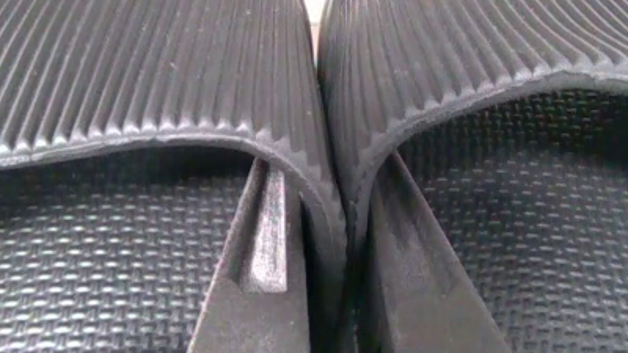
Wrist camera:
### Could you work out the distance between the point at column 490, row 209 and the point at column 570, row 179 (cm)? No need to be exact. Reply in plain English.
Best guess: 3 cm.

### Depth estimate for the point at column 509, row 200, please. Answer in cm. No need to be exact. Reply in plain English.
13 cm or so.

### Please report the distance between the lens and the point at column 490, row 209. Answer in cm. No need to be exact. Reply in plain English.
13 cm, roughly.

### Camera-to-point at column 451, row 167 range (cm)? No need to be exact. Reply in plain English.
Around 13 cm.

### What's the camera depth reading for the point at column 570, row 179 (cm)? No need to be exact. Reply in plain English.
About 14 cm.

